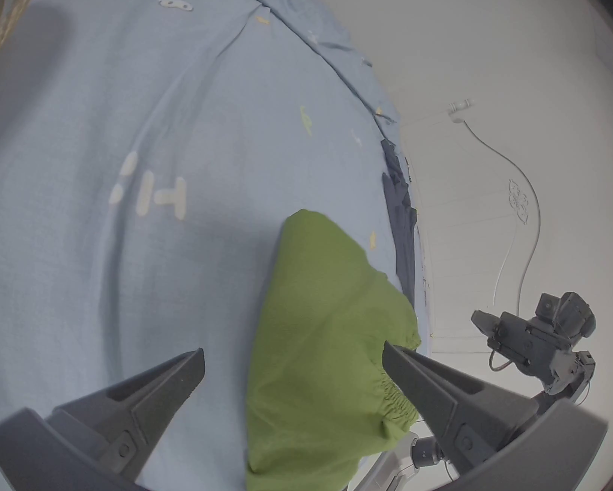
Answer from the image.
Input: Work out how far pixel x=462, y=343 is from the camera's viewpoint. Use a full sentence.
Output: Measured from the camera, pixel x=462, y=343 is 696 mm away.
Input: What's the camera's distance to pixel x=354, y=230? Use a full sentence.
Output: From where the picture was taken, pixel x=354, y=230 is about 293 mm away.
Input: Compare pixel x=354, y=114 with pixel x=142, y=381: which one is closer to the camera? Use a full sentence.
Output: Between pixel x=142, y=381 and pixel x=354, y=114, the nearer to the camera turns out to be pixel x=142, y=381.
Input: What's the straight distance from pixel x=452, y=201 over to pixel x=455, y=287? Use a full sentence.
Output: The 3D distance between pixel x=452, y=201 and pixel x=455, y=287 comes to 432 mm.
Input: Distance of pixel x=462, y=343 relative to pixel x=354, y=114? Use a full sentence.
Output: The distance from pixel x=354, y=114 to pixel x=462, y=343 is 1017 mm.
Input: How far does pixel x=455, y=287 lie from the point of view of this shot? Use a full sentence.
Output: Relative to the camera, pixel x=455, y=287 sits at a depth of 784 mm.
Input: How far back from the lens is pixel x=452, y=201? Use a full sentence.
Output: Pixel x=452, y=201 appears at a camera distance of 867 mm.
